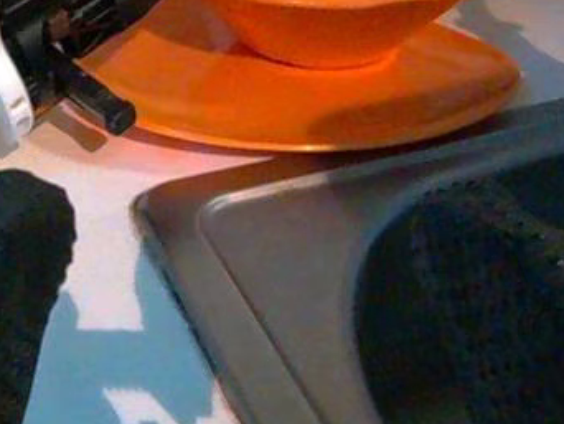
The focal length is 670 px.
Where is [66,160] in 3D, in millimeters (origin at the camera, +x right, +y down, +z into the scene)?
(-100, -23, 297)

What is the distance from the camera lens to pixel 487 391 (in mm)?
90

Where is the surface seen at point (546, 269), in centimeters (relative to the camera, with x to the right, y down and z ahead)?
(3.0, 0.6, 8.0)

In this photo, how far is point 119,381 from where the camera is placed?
20.7cm

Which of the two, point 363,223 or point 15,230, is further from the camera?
point 363,223

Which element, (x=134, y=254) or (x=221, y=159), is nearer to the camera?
(x=134, y=254)

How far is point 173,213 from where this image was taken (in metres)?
0.26

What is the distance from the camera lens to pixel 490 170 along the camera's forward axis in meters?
0.32

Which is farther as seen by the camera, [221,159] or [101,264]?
[221,159]

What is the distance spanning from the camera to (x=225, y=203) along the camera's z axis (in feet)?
0.89

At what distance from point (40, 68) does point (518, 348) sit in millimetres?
201

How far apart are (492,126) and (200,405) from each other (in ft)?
0.70

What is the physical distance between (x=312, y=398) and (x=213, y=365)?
32mm

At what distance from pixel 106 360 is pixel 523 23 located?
37.4 centimetres

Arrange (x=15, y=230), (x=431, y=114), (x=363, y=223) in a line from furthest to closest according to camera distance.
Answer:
(x=431, y=114)
(x=363, y=223)
(x=15, y=230)

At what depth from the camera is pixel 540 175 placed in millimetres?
335

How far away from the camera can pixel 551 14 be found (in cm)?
47.6

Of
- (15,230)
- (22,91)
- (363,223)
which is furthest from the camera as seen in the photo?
(363,223)

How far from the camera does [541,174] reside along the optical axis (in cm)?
33.6

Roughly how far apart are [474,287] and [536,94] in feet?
1.04

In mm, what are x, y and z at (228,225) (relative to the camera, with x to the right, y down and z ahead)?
(-22, 5, 262)

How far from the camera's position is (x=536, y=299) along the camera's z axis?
8.0 cm
